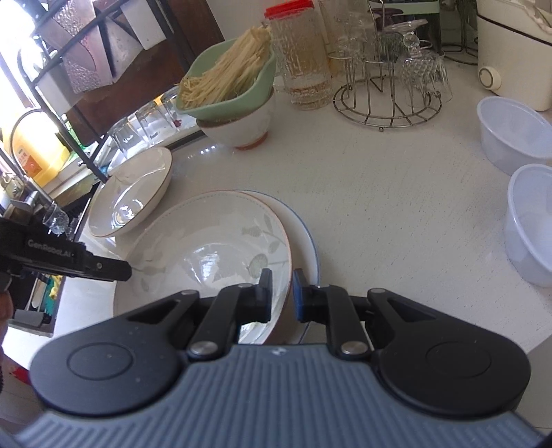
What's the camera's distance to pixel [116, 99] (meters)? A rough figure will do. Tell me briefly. 0.41 metres from the camera.
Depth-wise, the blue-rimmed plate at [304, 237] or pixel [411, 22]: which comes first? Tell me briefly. The blue-rimmed plate at [304, 237] is closer.
